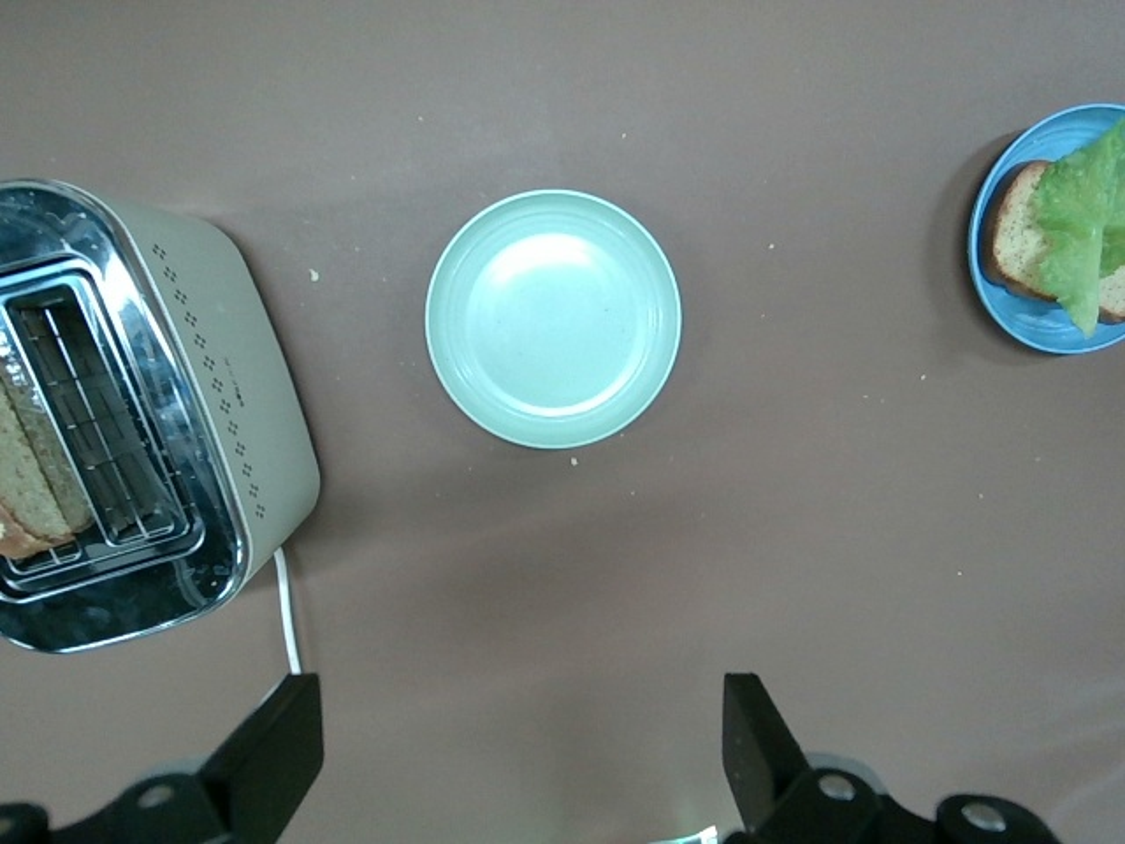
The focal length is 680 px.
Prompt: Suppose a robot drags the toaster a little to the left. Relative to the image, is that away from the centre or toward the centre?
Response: away from the centre

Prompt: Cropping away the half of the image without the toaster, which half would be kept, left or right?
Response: left

